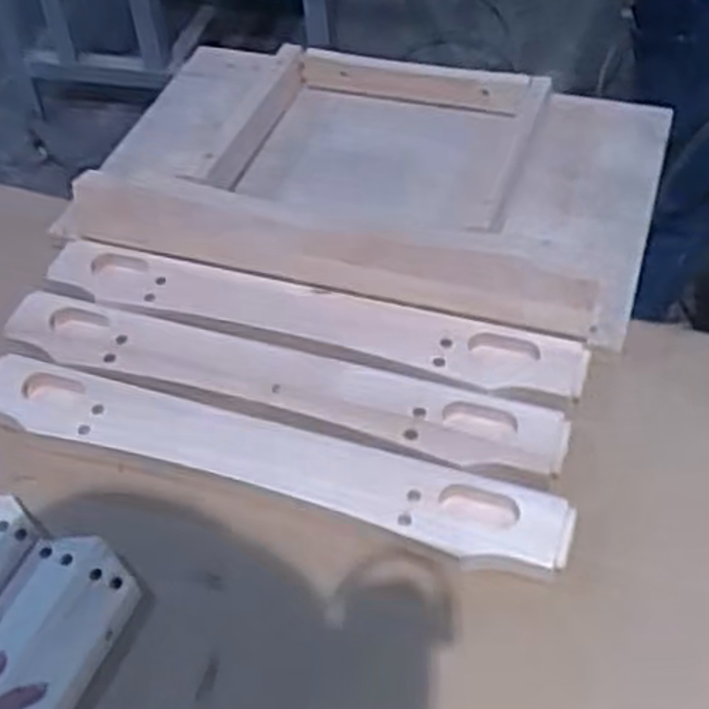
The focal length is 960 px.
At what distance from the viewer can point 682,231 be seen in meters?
1.498

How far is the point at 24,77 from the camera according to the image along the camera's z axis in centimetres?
271.3

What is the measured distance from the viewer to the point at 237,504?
0.741 meters

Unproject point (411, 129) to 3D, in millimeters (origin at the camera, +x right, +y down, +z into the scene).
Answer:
(63, -253, 1072)

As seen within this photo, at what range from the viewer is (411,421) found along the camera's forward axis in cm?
77.2

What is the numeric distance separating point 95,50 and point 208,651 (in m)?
2.402

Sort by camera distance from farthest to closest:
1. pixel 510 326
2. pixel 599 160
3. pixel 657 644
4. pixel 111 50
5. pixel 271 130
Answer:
pixel 111 50 → pixel 271 130 → pixel 599 160 → pixel 510 326 → pixel 657 644

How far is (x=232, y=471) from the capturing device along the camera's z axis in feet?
2.462

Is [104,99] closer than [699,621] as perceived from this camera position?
No

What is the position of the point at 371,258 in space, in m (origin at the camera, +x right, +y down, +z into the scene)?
(0.015, -0.085, 0.845)

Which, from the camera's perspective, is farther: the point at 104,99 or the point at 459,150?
the point at 104,99

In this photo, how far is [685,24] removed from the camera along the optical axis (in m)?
1.294

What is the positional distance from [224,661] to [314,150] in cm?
58.6

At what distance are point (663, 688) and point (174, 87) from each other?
866mm

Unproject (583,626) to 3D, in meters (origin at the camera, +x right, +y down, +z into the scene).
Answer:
(0.160, 0.189, 0.682)

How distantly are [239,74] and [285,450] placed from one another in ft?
1.920

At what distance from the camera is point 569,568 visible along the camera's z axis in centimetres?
70.8

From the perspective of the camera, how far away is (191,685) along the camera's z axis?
664 millimetres

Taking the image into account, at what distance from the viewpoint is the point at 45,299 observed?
90.8cm

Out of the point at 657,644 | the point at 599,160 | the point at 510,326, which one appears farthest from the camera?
the point at 599,160

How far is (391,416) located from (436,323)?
0.357ft

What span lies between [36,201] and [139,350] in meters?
0.299
